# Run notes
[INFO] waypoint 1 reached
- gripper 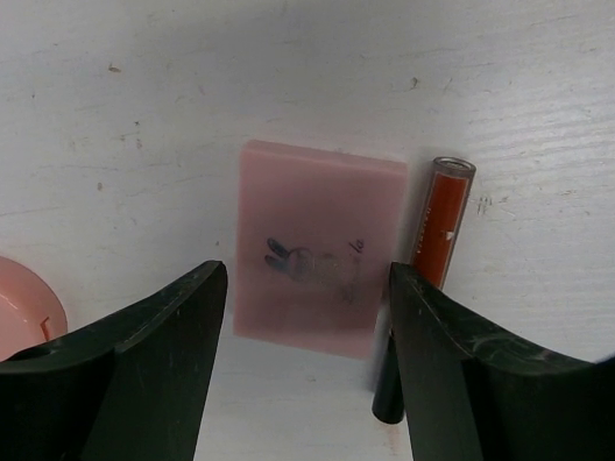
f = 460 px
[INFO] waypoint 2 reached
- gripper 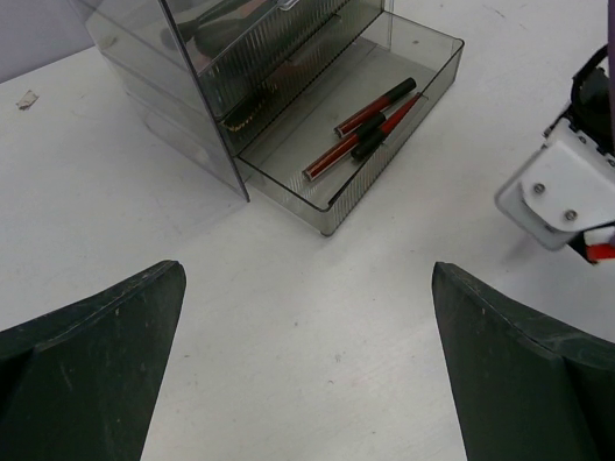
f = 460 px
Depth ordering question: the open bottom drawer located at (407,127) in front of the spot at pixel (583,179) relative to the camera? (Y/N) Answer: N
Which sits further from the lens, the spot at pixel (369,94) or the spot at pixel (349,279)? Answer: spot at pixel (369,94)
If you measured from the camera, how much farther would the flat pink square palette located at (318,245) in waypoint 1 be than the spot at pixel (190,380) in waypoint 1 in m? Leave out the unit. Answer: 0.039
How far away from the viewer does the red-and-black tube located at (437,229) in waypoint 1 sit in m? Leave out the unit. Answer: 0.140
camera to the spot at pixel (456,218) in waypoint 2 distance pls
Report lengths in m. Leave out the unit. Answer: 0.417
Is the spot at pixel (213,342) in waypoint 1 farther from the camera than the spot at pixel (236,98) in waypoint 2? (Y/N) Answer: N
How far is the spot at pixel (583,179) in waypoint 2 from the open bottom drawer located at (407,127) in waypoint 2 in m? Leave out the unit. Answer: 0.236
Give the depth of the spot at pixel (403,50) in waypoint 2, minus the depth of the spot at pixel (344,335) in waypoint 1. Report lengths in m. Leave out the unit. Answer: 0.344
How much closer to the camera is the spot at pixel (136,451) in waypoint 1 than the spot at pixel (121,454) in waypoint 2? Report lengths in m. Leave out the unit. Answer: 0.026
